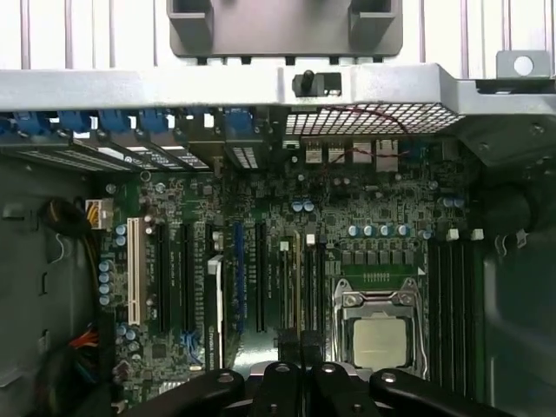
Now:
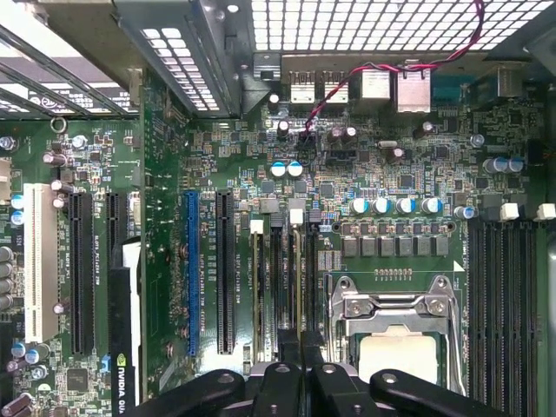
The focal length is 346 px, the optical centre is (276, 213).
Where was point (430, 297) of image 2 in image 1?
[401, 292]
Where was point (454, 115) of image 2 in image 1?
[418, 167]
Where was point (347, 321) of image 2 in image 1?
[345, 309]
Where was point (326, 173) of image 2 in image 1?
[329, 208]
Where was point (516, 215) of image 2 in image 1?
[457, 236]
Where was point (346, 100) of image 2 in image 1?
[343, 161]
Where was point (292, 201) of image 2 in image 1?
[307, 228]
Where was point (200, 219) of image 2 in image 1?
[243, 240]
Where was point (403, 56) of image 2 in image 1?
[379, 136]
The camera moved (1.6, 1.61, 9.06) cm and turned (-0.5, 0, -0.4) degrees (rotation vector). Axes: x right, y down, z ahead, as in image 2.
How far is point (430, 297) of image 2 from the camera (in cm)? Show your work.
Same point in image 1: (401, 292)
Lens distortion: small
Corrected for the turn = (401, 292) rotated by (0.5, 0, 0.4) degrees = (400, 290)
Parallax in x = 400 - 430 = -30 px
Pixels from centre = 400 - 276 = 124 px
Depth = (focal length * move right - pixels from centre * move ahead) / parallax = (346 * 1.6 - 124 * 9.06) / (-30) = (553.6 - 1123.44) / (-30) = -569.84 / (-30) = 19.0 cm
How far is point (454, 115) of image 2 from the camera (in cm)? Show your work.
Same point in image 1: (418, 167)
Lens distortion: small
Corrected for the turn = (418, 167) rotated by (0.5, 0, 0.4) degrees = (418, 165)
Parallax in y = 165 - 115 = 50 px
Pixels from centre = 165 - 213 = -48 px
Depth = (focal length * move down - pixels from centre * move ahead) / parallax = (346 * 1.61 - (-48) * 9.06) / 50 = (557.06 - (-434.88)) / 50 = 991.94 / 50 = 19.8 cm
